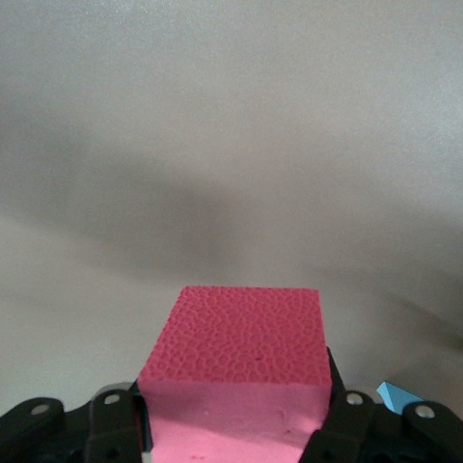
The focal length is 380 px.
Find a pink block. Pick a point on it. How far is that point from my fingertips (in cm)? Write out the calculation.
Where the fingertips would meet: pixel (244, 376), depth ≈ 16.4 cm
Pink block: pixel (236, 381), depth ≈ 11.1 cm
Forward = object depth - fingertip depth = 11.1 - 16.4 = -5.3 cm
Right of the fingertips ≈ 0.1 cm
Down from the fingertips ≈ -1.9 cm
Straight-line distance = sqrt(forward^2 + right^2 + down^2) = sqrt((-5.3)^2 + 0.1^2 + (-1.9)^2) = 5.6 cm
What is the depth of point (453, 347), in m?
0.29
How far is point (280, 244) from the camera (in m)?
0.26
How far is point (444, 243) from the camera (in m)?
0.26
